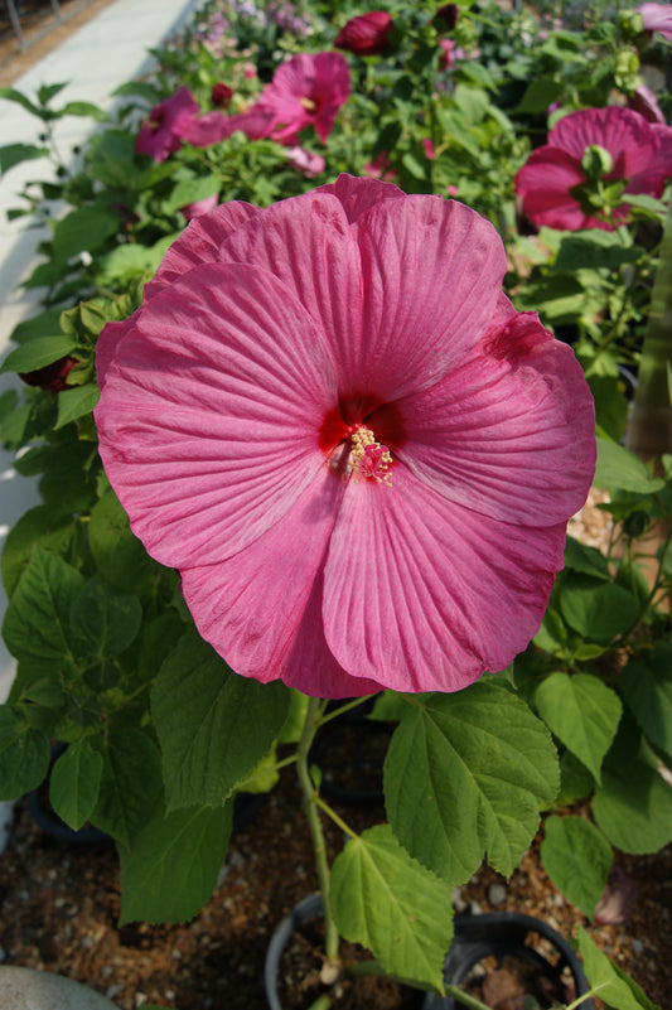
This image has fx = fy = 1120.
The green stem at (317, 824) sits 700mm from the camera.
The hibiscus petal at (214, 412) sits 449mm from the camera.
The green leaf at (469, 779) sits 556mm from the camera.
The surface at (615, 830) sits 743mm from the camera.
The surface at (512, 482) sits 467mm from the camera.
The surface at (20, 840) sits 940mm from the camera.
